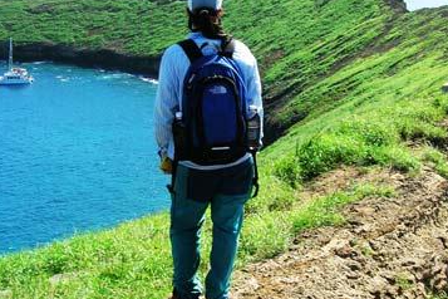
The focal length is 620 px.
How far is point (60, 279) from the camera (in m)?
10.656
